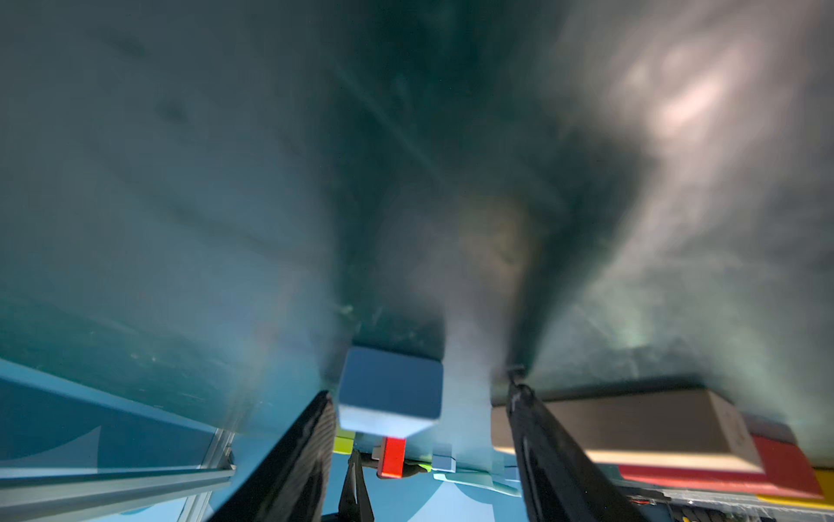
Operator: What's the light blue block's width?
Robot: 2.9 centimetres
Operator: I'd like the distance from the camera to the light blue block.
Robot: 8.1 centimetres
